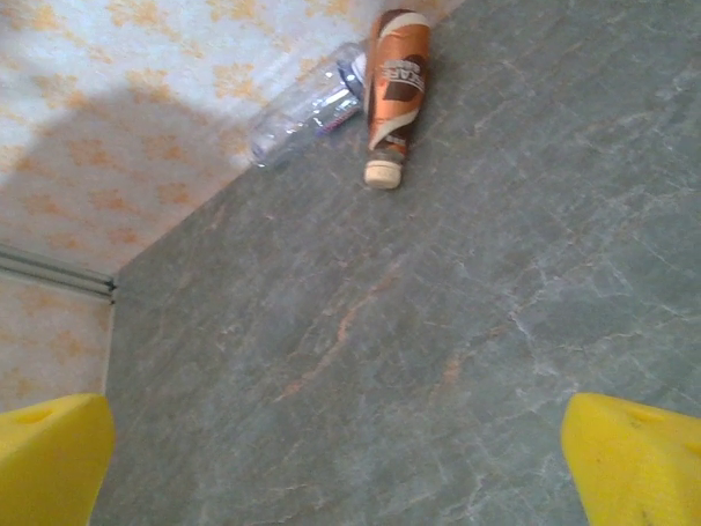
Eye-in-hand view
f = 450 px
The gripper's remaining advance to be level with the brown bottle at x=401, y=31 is 0.39 meters.
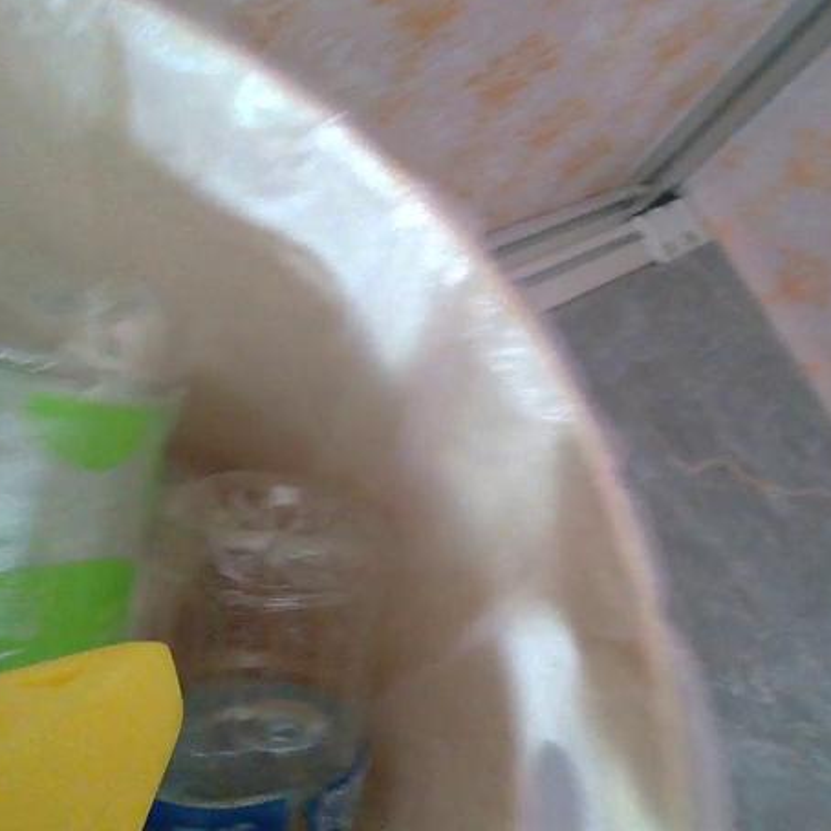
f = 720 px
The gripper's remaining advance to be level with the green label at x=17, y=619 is 0.04 meters.
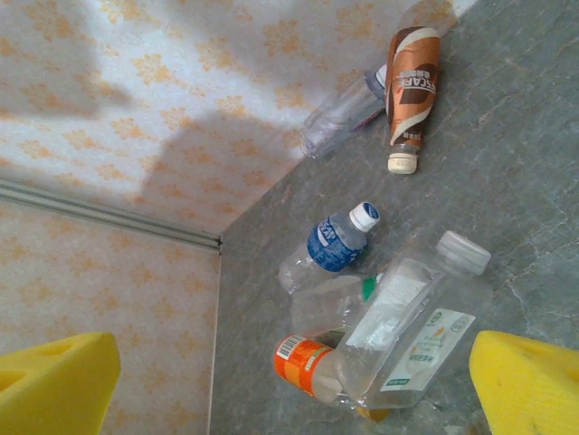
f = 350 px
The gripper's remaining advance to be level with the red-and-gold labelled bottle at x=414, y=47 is 0.37 meters.
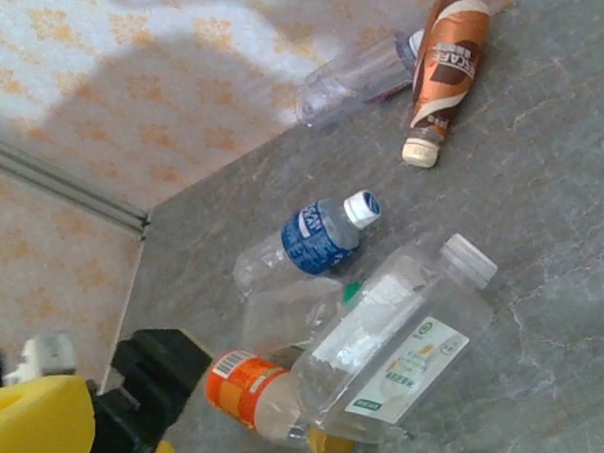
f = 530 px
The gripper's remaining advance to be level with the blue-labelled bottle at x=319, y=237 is 0.36 meters.
